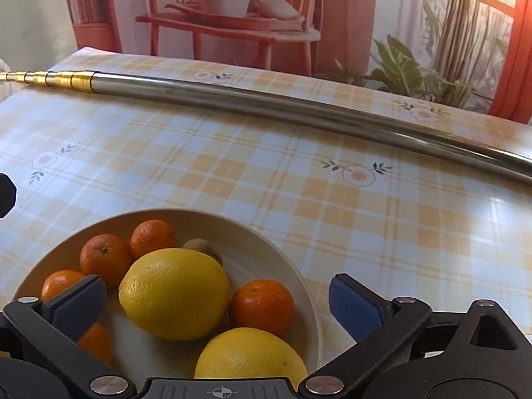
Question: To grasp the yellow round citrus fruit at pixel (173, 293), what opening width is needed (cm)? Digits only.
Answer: 6.0

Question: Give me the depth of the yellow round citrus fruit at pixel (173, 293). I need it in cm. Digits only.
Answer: 18.5

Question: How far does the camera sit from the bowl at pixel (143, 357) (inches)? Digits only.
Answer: 8.2

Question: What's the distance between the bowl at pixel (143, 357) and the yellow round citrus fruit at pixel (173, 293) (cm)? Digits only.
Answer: 5.9

